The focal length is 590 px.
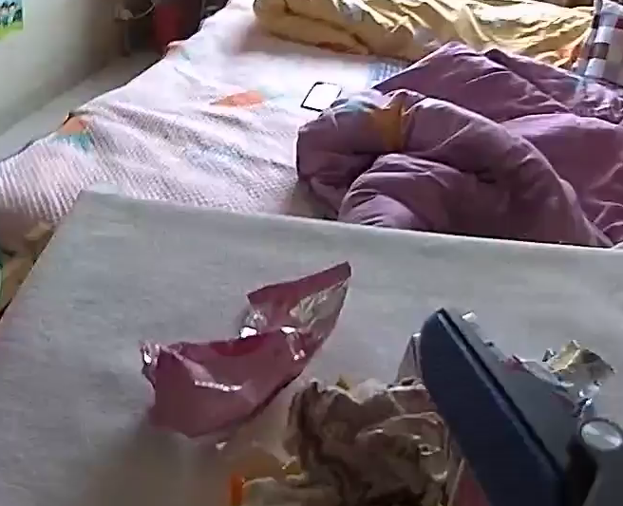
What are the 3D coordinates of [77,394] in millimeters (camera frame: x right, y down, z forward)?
(-134, 89, 322)

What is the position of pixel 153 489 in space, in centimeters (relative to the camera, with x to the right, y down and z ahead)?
(-7.7, 12.9, 28.7)

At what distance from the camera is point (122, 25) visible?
2.60 m

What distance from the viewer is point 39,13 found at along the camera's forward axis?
195.0cm

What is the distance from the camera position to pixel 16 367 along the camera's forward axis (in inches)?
12.77

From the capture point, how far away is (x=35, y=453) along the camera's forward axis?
11.16 inches

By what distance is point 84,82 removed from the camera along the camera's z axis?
2.44m

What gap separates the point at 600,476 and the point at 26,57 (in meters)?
2.34

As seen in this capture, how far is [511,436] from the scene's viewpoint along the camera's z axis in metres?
0.08

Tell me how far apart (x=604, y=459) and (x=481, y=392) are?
0.085ft

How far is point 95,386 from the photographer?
0.33 meters

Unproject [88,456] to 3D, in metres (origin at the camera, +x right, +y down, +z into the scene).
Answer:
(-0.115, 0.116, 0.292)

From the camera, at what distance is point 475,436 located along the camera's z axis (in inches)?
3.54

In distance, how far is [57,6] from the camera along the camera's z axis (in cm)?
205.0
